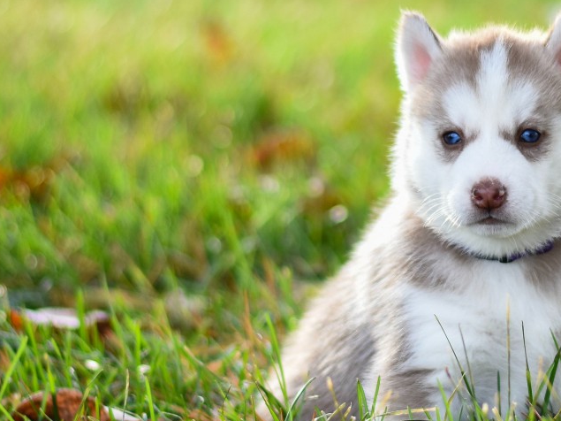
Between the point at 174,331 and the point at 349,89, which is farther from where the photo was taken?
the point at 349,89

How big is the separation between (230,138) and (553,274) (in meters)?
3.34

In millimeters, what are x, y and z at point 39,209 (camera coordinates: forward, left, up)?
(5139, 1179, 7)

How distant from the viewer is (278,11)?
31.2 feet

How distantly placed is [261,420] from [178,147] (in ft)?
9.41

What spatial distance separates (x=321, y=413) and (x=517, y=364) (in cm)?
58

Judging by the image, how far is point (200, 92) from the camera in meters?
6.65

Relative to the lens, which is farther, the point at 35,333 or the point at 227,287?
the point at 227,287

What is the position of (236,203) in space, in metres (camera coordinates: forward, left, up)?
(4.94, 0.21, 0.03)

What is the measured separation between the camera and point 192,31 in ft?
27.8

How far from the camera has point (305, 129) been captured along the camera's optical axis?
612 cm

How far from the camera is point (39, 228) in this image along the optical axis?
4798 mm

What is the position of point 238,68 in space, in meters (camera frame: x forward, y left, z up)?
(7.24, 0.29, 1.00)

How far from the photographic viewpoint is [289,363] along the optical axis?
11.5 ft

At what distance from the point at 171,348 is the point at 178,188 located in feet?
4.93

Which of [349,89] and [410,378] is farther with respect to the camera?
[349,89]

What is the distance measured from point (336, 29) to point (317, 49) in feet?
2.82

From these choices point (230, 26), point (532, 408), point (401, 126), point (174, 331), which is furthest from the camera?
point (230, 26)

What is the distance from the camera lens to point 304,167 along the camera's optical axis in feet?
18.5

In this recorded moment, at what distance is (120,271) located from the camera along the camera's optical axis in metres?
4.58

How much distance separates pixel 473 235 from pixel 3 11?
6.41m

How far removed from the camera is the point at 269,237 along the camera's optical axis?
4792 millimetres

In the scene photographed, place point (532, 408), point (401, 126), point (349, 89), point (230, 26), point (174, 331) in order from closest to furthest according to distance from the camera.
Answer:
point (532, 408) < point (401, 126) < point (174, 331) < point (349, 89) < point (230, 26)
